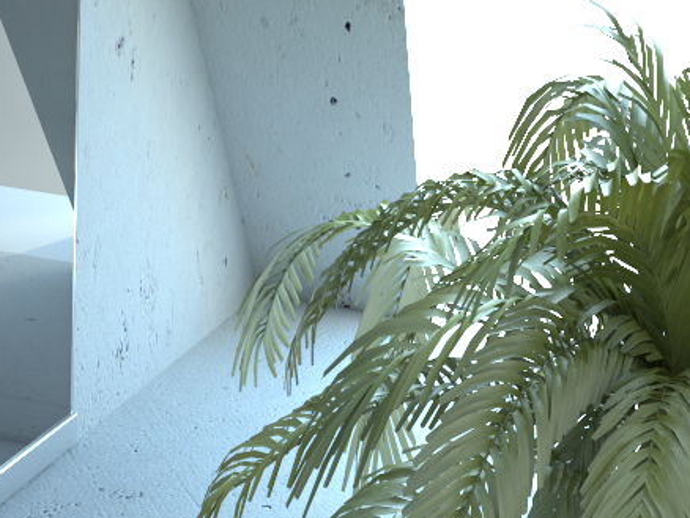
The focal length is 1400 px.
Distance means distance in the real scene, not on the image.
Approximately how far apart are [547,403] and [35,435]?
120 centimetres

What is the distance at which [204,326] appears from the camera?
307 centimetres

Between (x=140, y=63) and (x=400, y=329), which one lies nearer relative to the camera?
(x=400, y=329)

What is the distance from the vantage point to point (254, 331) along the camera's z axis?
2022 mm

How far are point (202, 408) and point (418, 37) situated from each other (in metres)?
0.83

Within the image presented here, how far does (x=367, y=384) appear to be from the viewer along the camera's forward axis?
1.48 m

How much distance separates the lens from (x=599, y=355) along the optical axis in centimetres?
144

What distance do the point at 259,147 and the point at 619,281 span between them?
149 centimetres

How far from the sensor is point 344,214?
1.92m

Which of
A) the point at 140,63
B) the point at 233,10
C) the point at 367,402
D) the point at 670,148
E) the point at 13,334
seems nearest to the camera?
the point at 367,402

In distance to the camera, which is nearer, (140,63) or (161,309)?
(140,63)

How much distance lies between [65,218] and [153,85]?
15.3 inches

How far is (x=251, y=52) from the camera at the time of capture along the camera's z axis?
278 cm

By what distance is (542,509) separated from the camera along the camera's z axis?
59.5 inches

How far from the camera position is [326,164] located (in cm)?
298

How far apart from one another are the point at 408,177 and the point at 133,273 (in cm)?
64

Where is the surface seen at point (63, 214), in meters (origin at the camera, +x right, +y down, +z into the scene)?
(-0.45, -0.07, 2.32)

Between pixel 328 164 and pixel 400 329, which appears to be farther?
pixel 328 164

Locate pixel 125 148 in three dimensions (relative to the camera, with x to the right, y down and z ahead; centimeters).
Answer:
(-38, -19, 252)

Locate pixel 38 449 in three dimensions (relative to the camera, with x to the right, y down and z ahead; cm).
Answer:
(-50, 31, 233)

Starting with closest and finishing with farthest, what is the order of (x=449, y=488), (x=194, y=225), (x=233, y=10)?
(x=449, y=488), (x=233, y=10), (x=194, y=225)

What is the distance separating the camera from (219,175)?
3027 mm

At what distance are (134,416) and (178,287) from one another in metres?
0.35
